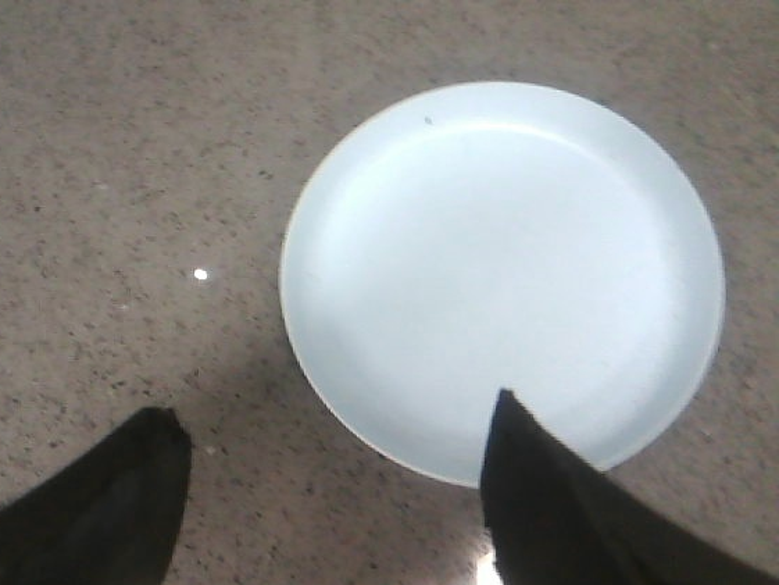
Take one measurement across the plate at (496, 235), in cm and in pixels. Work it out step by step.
Physical span ≈ 18.4 cm
Edge pixels: (282, 309), (718, 252)
Span in pixels = √((718 − 282)² + (309 − 252)²) = 440 px
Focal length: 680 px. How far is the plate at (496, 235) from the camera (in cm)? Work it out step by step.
Depth = focal length × physical span ÷ span in pixels = 680 × 18.4 ÷ 440 = 28.4 cm
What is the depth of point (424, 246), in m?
0.310
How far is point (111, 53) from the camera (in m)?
0.352
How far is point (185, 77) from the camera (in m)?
0.346
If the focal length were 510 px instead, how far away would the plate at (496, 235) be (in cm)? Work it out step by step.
Depth = focal length × physical span ÷ span in pixels = 510 × 18.4 ÷ 440 = 21.3 cm
